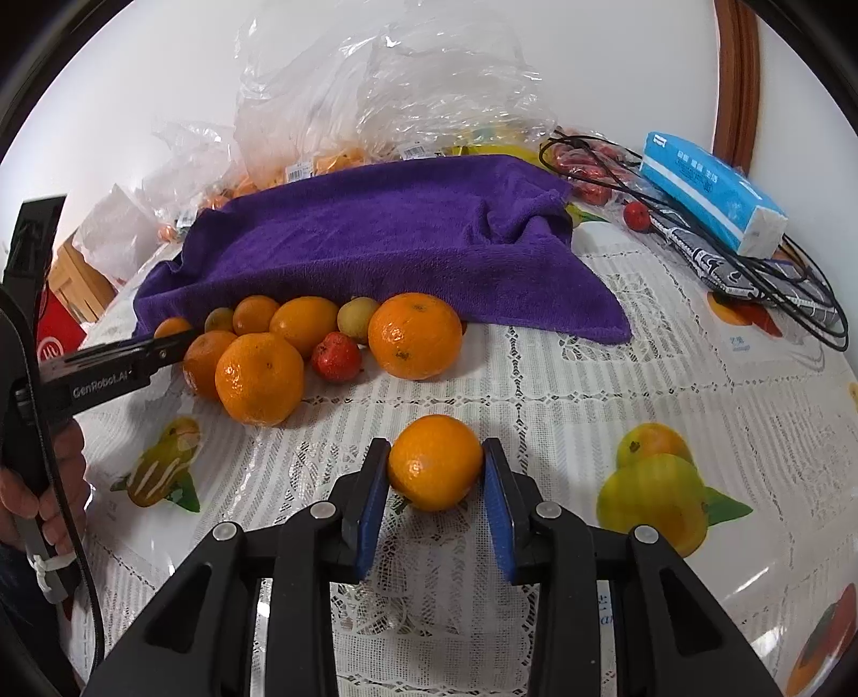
**Question:** With a depth crop keeping only points closer than some threshold, which of the small red fruit at x=335, y=359 or the yellow fruit at x=436, y=458 could be kept while the other is removed?
**Answer:** the yellow fruit

**Question:** If this photo were flipped top-to-bottom, on which side would the blue tissue pack appear, left or right?
**Answer:** right

**Question:** Suppose wrapping paper unrolled sideways across the frame reached the yellow fruit at x=436, y=458 first and the blue tissue pack second. Which edge, right or left, did it start at?
**Answer:** left

**Question:** Sorting items by how far they are from the camera, farthest first, does the small red fruit at x=335, y=359 come after the yellow fruit at x=436, y=458?
**Answer:** no

